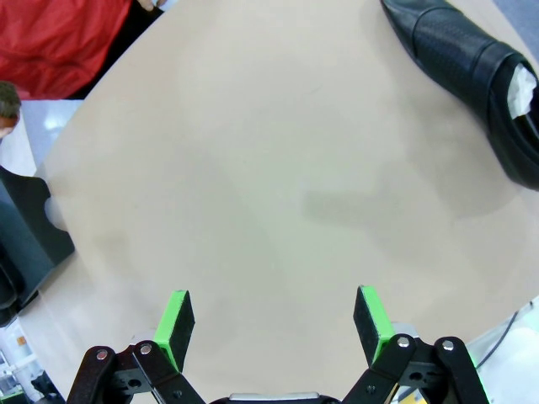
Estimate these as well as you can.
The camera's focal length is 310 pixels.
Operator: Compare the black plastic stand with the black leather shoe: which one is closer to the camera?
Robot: black leather shoe
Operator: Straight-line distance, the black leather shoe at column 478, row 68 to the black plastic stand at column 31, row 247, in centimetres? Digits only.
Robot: 65.4
